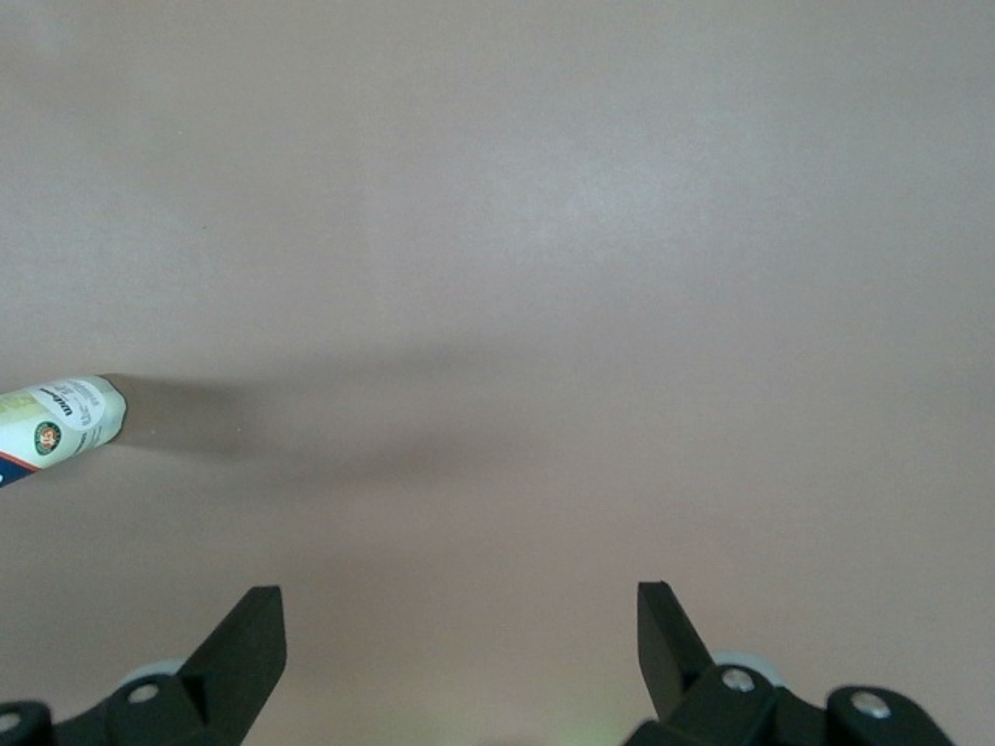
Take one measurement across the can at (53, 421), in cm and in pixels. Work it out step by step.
Actual size ≈ 6.8 cm
Endpoints: (38, 386), (68, 457)
Size in pixels = √((68 − 38)² + (457 − 386)²) = 77 px
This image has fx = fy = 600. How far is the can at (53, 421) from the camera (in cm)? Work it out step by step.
Depth = focal length × actual size ÷ size in pixels = 600 × 6.8 ÷ 77 = 53.0 cm
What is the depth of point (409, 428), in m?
0.617
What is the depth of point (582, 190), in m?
0.576
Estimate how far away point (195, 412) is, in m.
0.613
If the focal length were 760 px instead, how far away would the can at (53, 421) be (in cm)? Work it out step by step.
Depth = focal length × actual size ÷ size in pixels = 760 × 6.8 ÷ 77 = 67.1 cm
